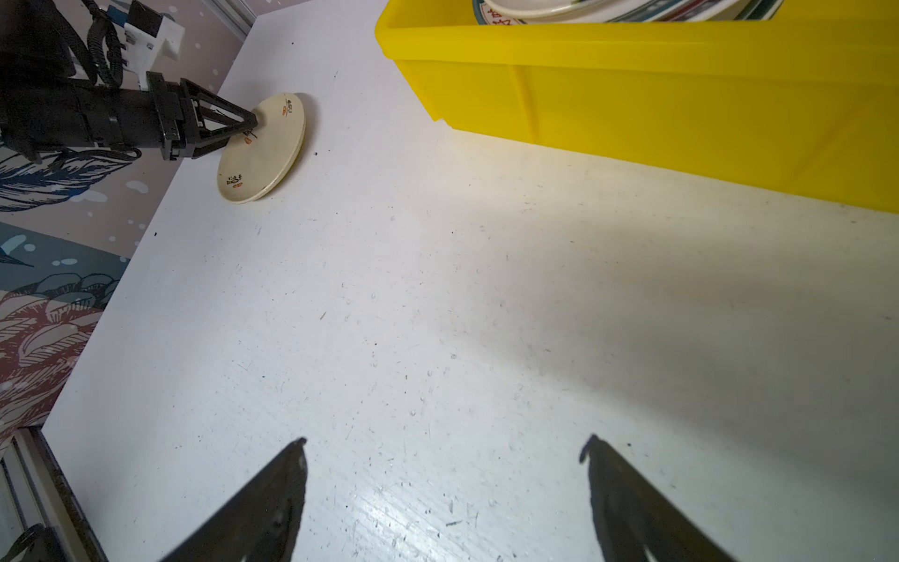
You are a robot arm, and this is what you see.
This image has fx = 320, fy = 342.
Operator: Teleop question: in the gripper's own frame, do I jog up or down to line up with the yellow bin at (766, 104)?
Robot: up
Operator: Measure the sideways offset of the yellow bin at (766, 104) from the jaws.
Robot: 5.4 inches right
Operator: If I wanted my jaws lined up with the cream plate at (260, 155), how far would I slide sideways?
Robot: 9.8 inches left
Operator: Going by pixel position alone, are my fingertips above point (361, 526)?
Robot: yes
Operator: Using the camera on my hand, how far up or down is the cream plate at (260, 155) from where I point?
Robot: 1.5 inches up
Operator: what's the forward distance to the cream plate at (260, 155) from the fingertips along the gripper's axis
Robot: 14.7 inches
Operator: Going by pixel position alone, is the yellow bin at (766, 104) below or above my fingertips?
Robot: above
